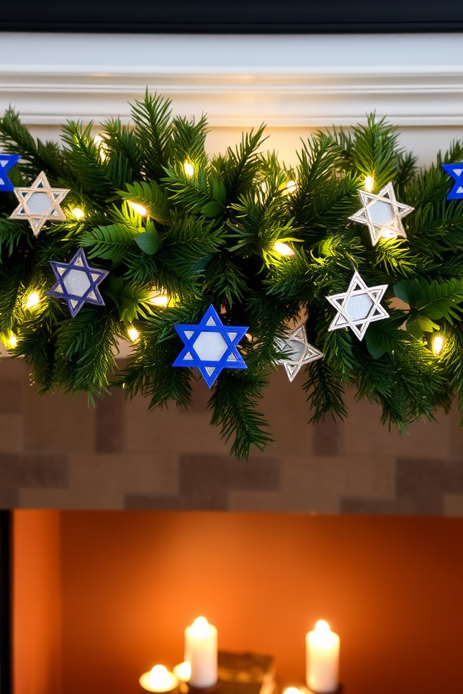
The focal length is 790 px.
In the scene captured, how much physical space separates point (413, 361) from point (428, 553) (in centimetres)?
98

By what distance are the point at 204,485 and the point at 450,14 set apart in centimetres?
74

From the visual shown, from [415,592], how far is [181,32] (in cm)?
118

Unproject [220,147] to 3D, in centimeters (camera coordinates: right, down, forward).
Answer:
(-1, -25, 97)

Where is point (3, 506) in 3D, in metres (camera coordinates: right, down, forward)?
(-0.35, 0.24, 1.22)

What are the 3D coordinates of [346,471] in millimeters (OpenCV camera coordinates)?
(172, 185, 1197)

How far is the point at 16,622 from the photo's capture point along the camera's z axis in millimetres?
1358

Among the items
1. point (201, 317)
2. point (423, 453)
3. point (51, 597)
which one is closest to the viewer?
point (201, 317)

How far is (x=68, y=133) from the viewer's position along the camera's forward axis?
2.80ft

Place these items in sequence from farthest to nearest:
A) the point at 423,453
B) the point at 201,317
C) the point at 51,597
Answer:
1. the point at 51,597
2. the point at 423,453
3. the point at 201,317

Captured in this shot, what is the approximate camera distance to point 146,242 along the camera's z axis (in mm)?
719

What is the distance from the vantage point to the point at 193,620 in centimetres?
164

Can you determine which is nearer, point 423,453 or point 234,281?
point 234,281

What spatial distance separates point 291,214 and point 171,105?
273mm

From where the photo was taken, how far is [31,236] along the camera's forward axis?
79 cm

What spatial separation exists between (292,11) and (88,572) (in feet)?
3.88

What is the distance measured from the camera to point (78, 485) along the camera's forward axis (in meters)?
1.21

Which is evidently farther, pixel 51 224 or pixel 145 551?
pixel 145 551

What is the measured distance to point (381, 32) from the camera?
0.94 m

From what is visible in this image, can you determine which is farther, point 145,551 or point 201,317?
point 145,551

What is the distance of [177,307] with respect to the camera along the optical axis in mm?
720

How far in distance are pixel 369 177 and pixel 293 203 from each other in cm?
8

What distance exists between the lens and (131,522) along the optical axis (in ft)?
5.32
